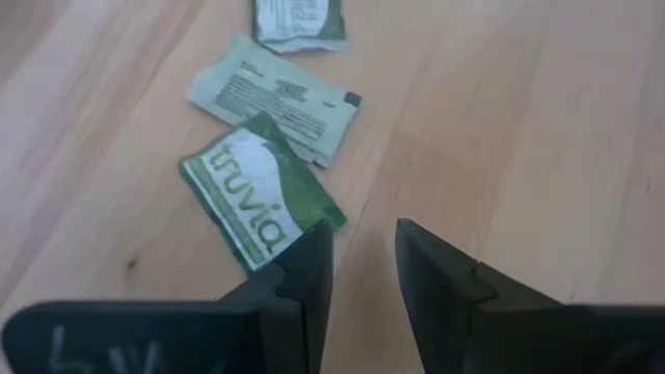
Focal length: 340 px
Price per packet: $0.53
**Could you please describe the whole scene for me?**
Three small green and white packets lie on a light wooden surface, and the nearest one has "truvia" printed on it. The two dark fingers of a gripper reach in from the bottom of the view, with faint pale markings at the lower left.

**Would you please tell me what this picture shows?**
It shows a dark two-fingered gripper over a light wooden surface with three small green and white packets, one of them labelled "truvia".

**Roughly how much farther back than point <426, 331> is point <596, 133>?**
59 millimeters

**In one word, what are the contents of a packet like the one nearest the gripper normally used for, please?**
Sweetening

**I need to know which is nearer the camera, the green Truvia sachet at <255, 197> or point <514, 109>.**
the green Truvia sachet at <255, 197>

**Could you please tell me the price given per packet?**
$0.53 per packet

